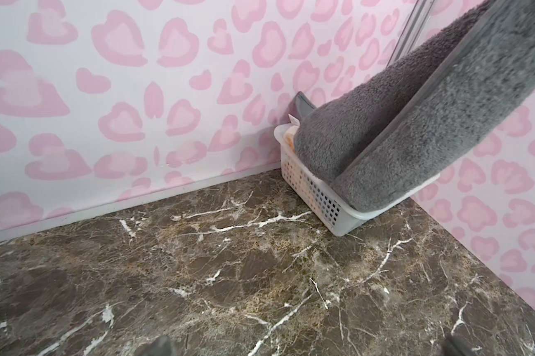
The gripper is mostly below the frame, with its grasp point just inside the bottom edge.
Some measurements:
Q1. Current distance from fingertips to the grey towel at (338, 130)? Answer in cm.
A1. Looks like 31.9 centimeters.

